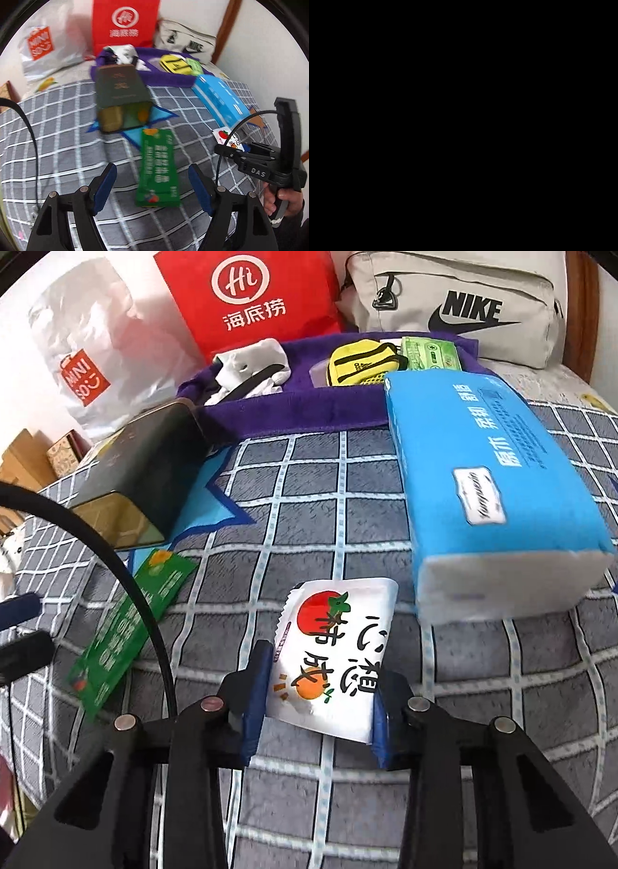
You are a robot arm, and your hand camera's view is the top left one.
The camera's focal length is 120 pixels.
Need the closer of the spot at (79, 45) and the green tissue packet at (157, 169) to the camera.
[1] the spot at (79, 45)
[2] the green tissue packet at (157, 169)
[2] the green tissue packet at (157, 169)
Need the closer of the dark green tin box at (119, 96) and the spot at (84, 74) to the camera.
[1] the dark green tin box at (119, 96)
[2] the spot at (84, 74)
[1] the dark green tin box at (119, 96)
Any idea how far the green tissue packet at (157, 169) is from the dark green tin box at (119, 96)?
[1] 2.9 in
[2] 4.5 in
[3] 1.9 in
[2] 4.5 in
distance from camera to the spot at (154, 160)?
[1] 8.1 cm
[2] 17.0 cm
[2] 17.0 cm
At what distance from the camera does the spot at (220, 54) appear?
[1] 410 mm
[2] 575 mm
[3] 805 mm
[2] 575 mm
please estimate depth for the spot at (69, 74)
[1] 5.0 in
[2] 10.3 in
[2] 10.3 in
